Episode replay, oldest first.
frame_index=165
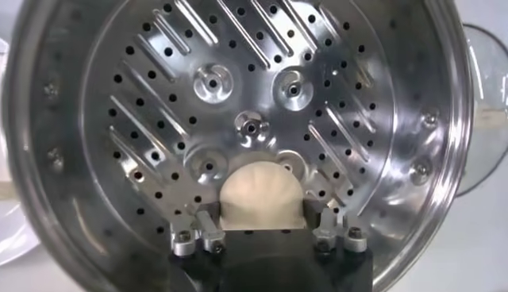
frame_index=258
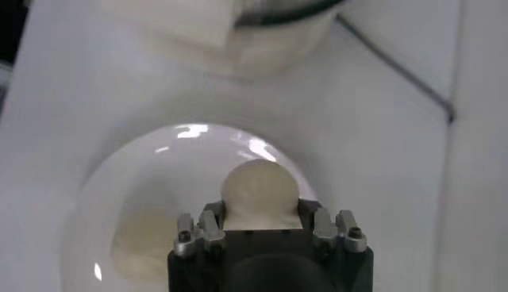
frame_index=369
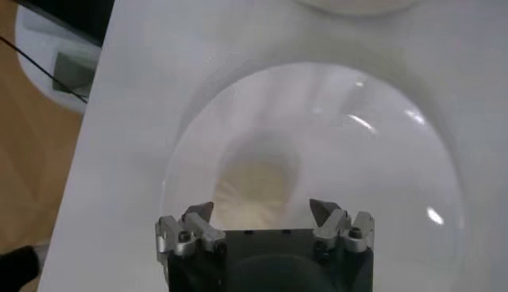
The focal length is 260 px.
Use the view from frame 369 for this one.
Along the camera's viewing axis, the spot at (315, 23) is 31.2 cm out.
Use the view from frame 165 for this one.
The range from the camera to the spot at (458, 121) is 19.1 cm.
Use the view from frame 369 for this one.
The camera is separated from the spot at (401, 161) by 29.3 cm.
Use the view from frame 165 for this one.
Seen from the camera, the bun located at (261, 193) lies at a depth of 22.5 cm.
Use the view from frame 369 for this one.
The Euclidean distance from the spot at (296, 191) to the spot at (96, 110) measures 25.1 cm.
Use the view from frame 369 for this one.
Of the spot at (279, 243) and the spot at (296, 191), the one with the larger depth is the spot at (296, 191).
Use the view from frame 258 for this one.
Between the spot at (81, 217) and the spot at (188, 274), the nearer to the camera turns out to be the spot at (188, 274).
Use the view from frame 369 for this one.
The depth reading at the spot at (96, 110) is 30.4 cm.
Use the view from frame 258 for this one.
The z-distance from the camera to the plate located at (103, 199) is 31.0 cm.
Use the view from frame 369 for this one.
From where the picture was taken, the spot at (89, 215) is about 29.6 cm away.
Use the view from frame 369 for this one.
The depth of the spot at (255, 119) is 29.3 cm.
